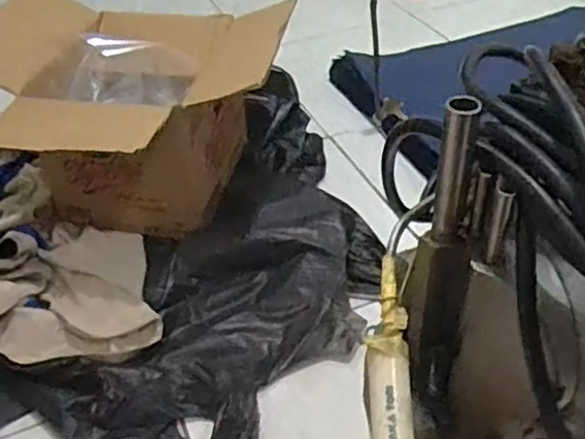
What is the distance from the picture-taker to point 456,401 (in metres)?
0.383

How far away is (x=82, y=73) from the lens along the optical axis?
0.981 metres

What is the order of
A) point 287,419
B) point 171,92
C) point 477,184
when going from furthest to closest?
1. point 171,92
2. point 287,419
3. point 477,184

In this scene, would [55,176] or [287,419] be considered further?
[55,176]

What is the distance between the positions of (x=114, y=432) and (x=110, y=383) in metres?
0.059

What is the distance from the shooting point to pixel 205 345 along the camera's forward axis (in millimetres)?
843

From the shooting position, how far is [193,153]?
0.943 meters

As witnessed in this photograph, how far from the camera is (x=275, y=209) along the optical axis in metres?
0.933

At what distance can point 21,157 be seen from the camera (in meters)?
1.101

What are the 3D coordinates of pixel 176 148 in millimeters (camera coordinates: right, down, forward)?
(-159, -97, 911)

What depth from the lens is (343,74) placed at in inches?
51.10

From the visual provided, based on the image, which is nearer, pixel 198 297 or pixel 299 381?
pixel 299 381

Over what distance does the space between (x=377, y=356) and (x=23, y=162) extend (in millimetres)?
911

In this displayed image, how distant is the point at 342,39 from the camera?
1.562 metres

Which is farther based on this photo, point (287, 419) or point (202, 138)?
point (202, 138)

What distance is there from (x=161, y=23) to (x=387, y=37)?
0.635 m

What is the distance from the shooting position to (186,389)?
777 mm

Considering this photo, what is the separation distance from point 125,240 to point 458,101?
748mm

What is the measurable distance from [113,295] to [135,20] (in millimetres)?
438

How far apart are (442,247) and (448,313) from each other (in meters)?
0.041

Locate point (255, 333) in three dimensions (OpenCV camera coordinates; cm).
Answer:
(-4.7, 14.5, 84.9)

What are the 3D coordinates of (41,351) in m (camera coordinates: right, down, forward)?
(-0.302, 0.159, 0.806)

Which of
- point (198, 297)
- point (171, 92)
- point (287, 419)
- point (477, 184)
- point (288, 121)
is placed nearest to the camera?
point (477, 184)
